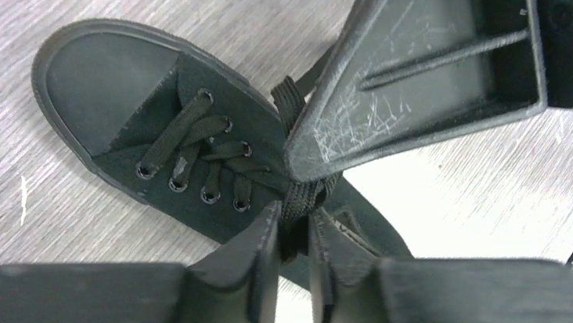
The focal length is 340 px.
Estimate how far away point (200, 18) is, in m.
0.208
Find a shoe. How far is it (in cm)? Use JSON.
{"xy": [166, 123], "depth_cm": 16.4}
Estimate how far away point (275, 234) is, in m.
0.104
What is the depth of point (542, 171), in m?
0.315
